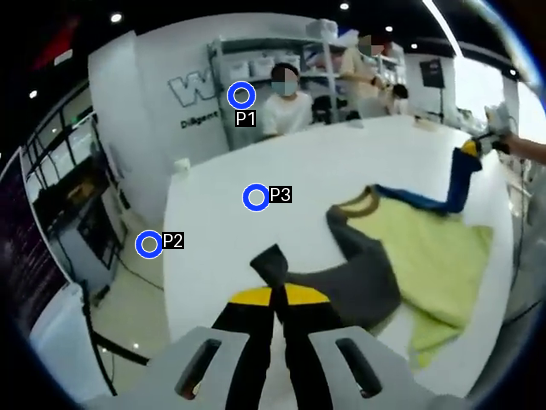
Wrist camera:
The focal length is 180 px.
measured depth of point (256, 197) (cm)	51
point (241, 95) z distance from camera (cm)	223
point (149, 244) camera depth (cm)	160
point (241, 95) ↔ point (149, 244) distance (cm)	227
